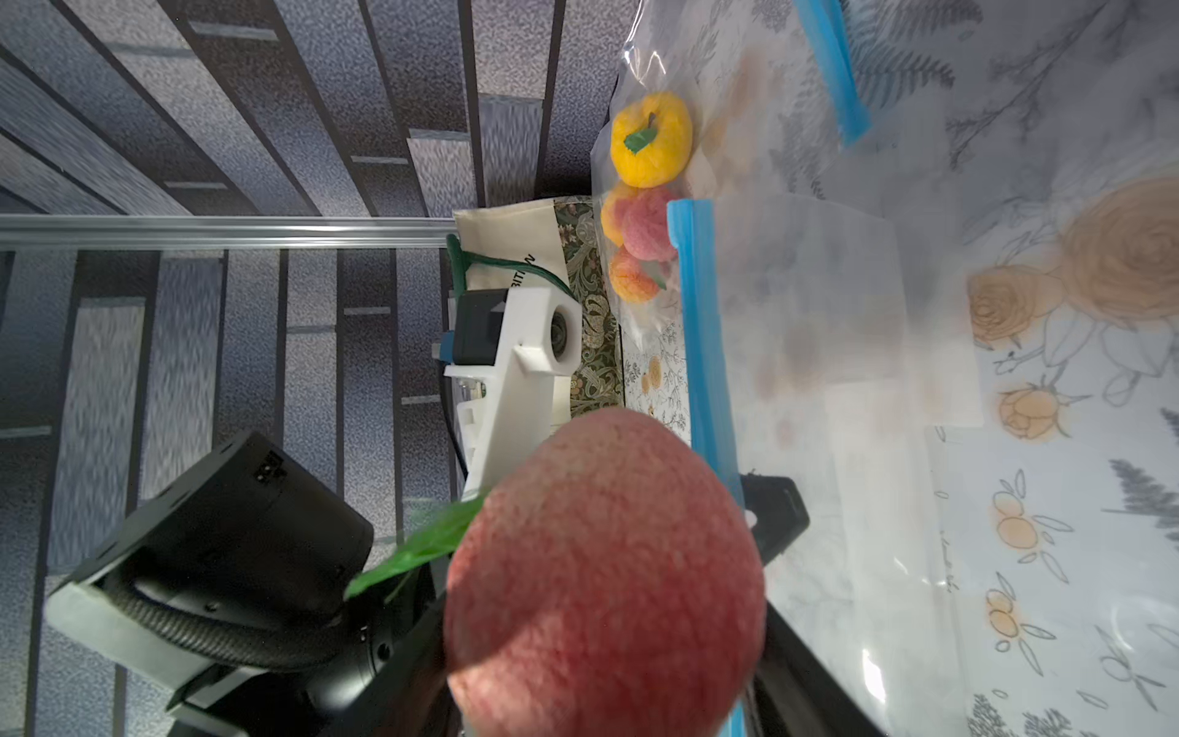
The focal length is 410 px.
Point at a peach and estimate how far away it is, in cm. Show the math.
Pixel: (607, 575)
Edges: (449, 572), (762, 572)
Apparent span = 762 − 449 = 313 px
Real span ≈ 6.0 cm
Distance = focal length × real span / apparent span = 410 × 6.0 / 313 = 7.9 cm
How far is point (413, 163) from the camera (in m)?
0.606
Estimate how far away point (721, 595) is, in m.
0.073
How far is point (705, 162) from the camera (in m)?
0.364
